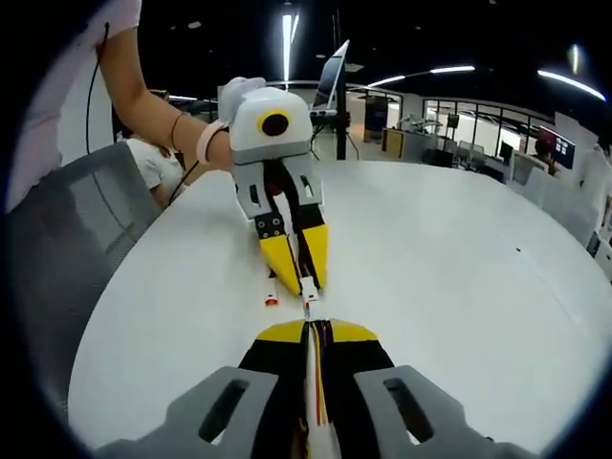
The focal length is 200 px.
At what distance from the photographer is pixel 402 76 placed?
3828mm

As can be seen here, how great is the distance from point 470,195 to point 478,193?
0.07 m

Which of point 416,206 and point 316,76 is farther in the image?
point 316,76

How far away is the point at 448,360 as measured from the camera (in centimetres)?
10.2

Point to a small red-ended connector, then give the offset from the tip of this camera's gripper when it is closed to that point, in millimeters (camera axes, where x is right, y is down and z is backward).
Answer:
(272, 300), offset (-45, 1, -30)

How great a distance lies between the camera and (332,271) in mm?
192

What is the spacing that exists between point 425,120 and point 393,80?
1.77 metres

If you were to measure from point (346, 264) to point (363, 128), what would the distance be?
19.644ft

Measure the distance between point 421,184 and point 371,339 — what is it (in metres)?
0.47

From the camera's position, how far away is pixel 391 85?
4.64 m

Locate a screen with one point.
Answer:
(330, 72)

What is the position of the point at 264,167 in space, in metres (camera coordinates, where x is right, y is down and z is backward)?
(-0.046, -0.062, -0.182)

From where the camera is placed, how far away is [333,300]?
0.526 feet

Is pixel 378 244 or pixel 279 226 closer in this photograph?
pixel 279 226

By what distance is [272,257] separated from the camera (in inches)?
6.51

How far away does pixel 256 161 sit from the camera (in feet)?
0.56

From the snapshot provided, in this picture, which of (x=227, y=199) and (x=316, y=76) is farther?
(x=316, y=76)

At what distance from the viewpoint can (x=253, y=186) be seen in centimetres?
17.6

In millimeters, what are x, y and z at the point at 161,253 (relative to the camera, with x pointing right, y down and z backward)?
(-193, 27, -202)
